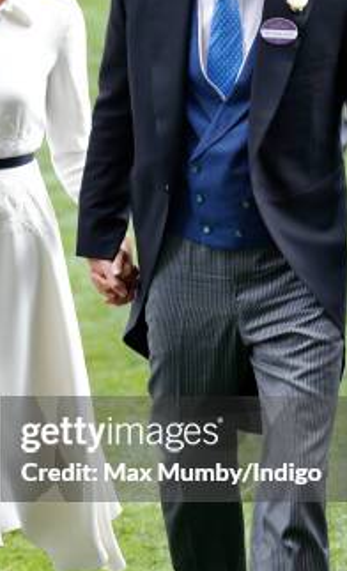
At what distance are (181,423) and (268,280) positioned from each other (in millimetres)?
662

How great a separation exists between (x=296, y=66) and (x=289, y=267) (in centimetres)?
47

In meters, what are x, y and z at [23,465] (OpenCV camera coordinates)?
(-0.36, 0.43, 13.08)

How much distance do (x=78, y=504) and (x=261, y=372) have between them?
3.63ft

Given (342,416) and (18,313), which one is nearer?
(18,313)

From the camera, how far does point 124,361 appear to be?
18.1 metres

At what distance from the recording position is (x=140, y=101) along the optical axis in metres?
12.3

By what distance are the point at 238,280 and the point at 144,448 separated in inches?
51.6

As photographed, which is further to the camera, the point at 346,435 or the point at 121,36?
the point at 346,435

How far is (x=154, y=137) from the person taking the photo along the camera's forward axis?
12273 millimetres

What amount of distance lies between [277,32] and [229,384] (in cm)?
97

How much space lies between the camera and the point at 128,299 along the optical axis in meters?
12.9

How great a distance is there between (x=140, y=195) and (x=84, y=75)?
718 mm

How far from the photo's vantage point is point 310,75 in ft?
39.5

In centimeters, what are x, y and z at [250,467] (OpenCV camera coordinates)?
(19, 46, 1364)

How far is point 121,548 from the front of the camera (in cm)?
1503

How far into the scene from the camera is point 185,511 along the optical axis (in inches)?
509

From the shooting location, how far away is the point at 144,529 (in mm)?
15393

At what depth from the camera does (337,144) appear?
12.2m

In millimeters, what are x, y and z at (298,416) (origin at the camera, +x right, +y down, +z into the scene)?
(276, 289, 12067)
